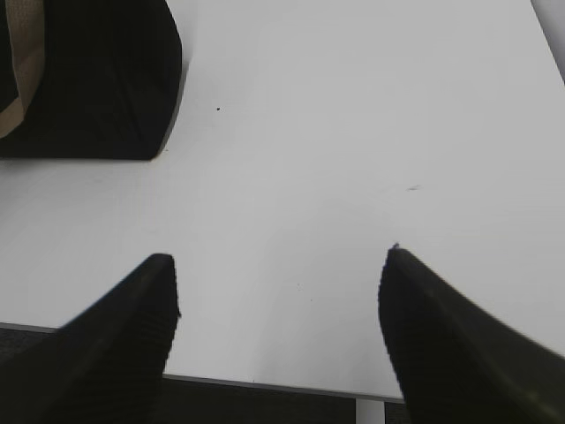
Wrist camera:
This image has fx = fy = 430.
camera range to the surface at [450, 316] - 8.5 cm
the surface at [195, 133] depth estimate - 44.0 cm
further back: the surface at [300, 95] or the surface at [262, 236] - the surface at [300, 95]
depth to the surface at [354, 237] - 37.1 cm
